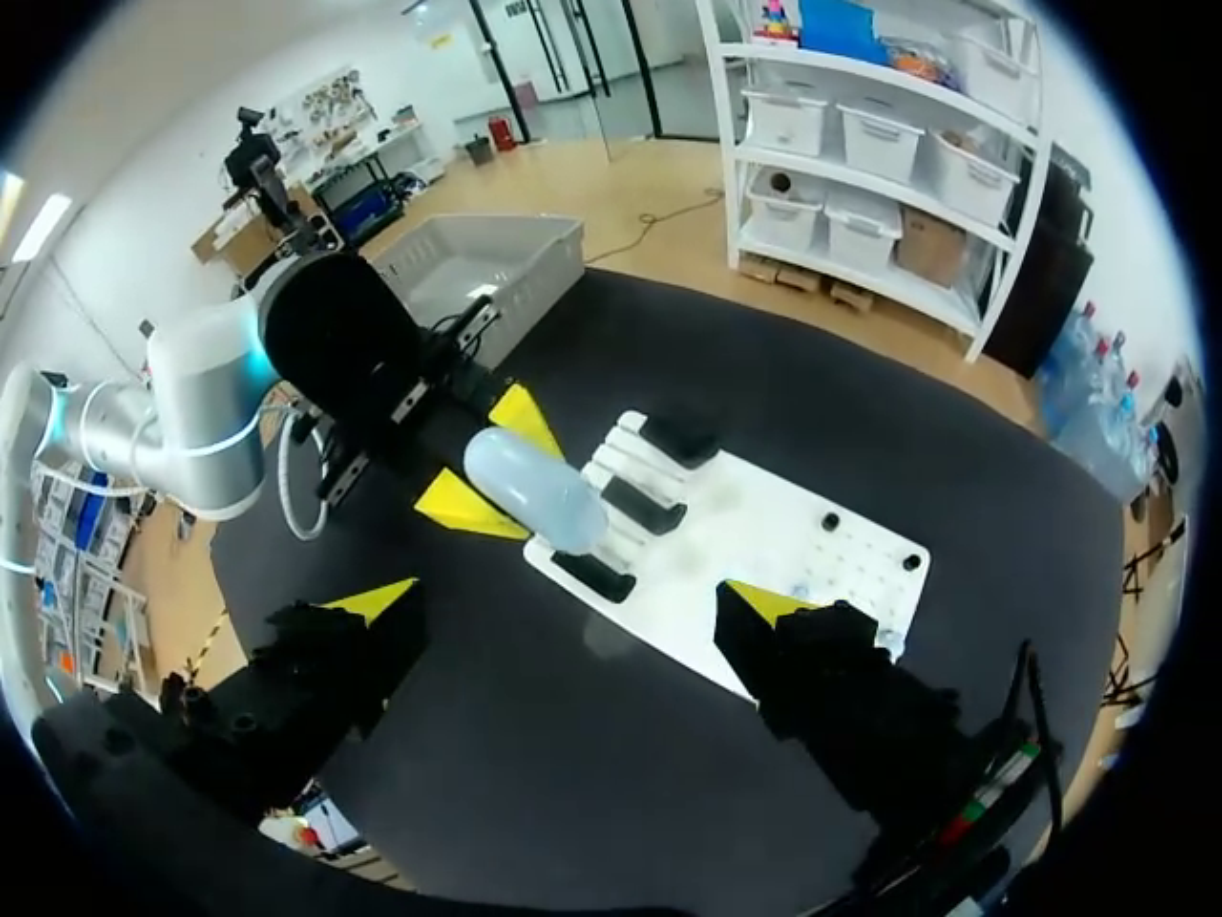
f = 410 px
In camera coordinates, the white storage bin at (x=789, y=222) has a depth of 48 inches.
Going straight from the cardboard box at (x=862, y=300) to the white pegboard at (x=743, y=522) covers 60 inches.
